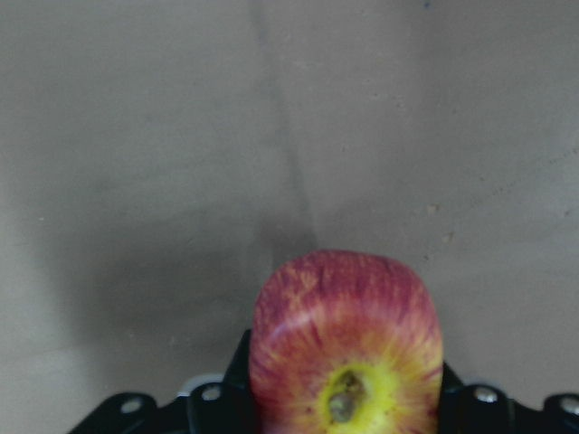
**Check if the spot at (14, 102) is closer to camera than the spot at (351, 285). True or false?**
False.

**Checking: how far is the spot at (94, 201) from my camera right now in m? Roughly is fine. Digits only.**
0.16

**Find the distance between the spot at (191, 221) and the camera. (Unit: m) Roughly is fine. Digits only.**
0.17

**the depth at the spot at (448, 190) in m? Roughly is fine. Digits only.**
0.17

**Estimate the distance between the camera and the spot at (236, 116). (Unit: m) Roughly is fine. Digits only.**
0.16

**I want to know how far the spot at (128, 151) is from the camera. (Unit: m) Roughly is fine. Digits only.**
0.16

